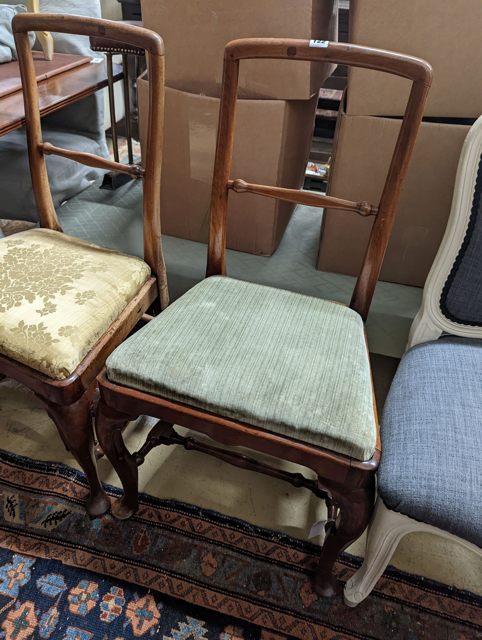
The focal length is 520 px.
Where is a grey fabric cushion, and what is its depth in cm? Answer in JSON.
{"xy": [260, 362], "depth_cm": 92.6}
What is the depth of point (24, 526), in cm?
118.0
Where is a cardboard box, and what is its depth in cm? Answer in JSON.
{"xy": [251, 162], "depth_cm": 134.6}
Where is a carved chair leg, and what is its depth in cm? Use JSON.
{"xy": [80, 443], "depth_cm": 106.8}
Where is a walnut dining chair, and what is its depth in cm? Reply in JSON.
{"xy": [269, 342], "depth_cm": 96.8}
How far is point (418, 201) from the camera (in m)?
1.310
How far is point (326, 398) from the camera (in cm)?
87.5
